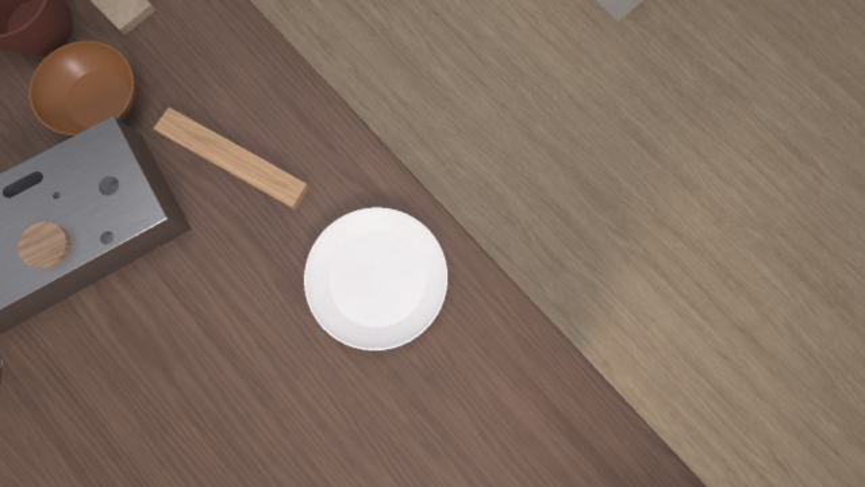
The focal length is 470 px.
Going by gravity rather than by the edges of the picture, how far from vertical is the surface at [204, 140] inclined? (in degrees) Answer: 90°
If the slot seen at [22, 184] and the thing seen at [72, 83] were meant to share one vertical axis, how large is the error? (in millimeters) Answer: 114 millimeters
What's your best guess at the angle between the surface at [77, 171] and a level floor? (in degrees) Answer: 0°
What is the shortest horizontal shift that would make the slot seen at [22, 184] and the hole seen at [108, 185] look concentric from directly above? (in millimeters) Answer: 81 millimeters
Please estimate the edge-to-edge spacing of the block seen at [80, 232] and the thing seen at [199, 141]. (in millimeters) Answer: 17 millimeters
